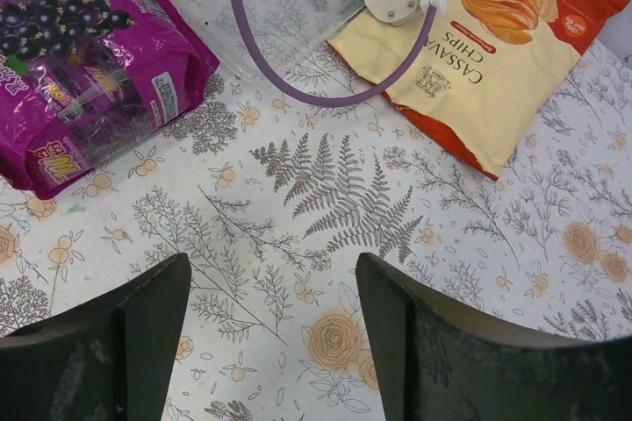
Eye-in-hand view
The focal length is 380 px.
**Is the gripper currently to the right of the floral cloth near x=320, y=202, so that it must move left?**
Nope

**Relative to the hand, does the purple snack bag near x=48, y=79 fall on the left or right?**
Left

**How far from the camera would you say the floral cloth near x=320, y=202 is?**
Approx. 315 mm

